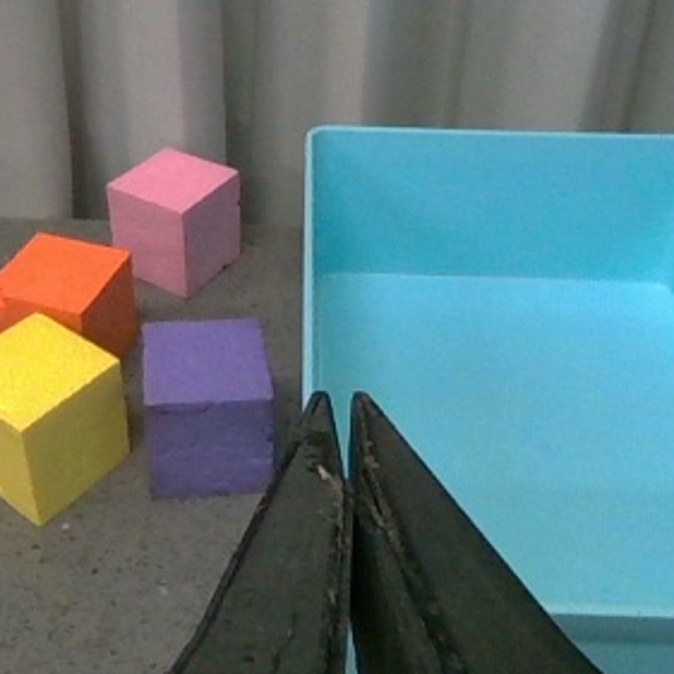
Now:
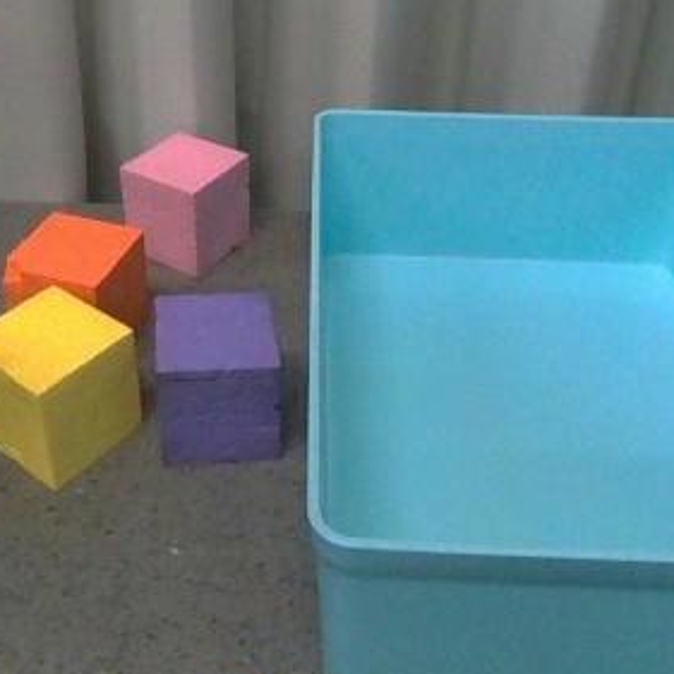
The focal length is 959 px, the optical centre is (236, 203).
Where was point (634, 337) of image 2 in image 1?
[634, 358]
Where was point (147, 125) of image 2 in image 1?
[135, 140]
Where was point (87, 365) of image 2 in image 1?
[72, 398]
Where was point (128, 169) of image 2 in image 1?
[114, 186]
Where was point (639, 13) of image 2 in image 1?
[636, 24]
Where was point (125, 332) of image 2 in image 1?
[112, 361]
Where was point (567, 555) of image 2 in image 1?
[575, 611]
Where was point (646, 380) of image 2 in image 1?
[647, 404]
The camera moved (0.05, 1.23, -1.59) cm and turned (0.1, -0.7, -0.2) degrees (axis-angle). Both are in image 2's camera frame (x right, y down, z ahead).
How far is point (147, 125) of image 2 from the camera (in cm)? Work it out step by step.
In image 1: (135, 140)
Lens distortion: small
Without the rotation = (135, 140) rotated by (-0.1, 0.7, 0.2) degrees = (147, 141)
Parallax in y = 141 − 125 = 16 px
Pixels from centre = 141 − 203 = -62 px
Depth = (focal length × move down − pixels from centre × move ahead) ÷ parallax = (959 × 1.23 − (-62) × (-1.59)) ÷ 16 = (1179.57 − 98.58) ÷ 16 = 1080.99 ÷ 16 = 67.6 cm
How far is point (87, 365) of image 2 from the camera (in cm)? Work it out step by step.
In image 1: (72, 398)
Lens distortion: small
Without the rotation = (72, 398) rotated by (-0.1, 0.7, 0.2) degrees = (83, 399)
Parallax in y = 399 − 365 = 34 px
Pixels from centre = 399 − 203 = 196 px
Depth = (focal length × move down − pixels from centre × move ahead) ÷ parallax = (959 × 1.23 − 196 × (-1.59)) ÷ 34 = (1179.57 − (-311.64)) ÷ 34 = 1491.21 ÷ 34 = 43.9 cm
